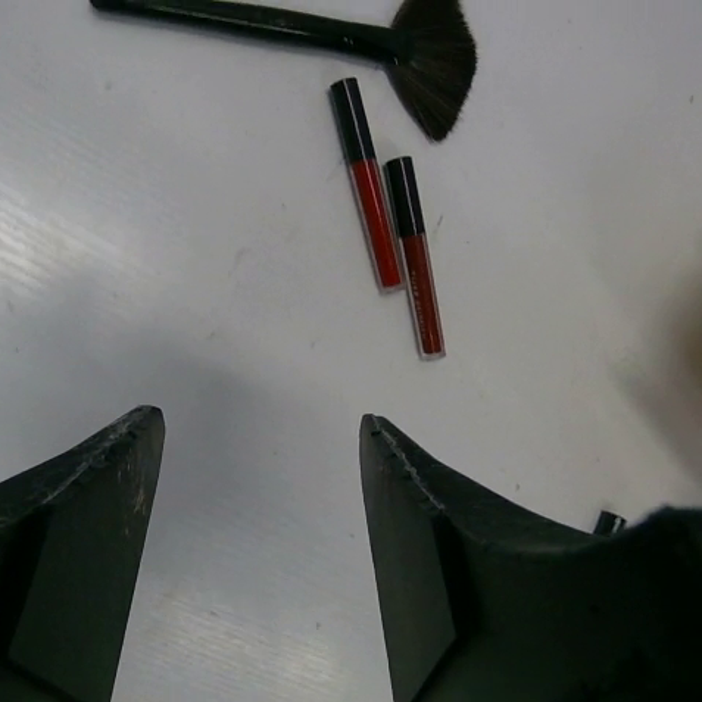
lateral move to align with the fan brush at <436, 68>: Right: 8.2 cm.
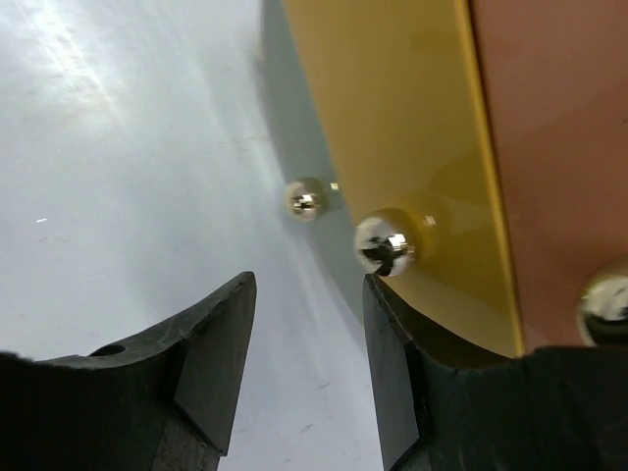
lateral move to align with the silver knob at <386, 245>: Right: 2.6 cm.
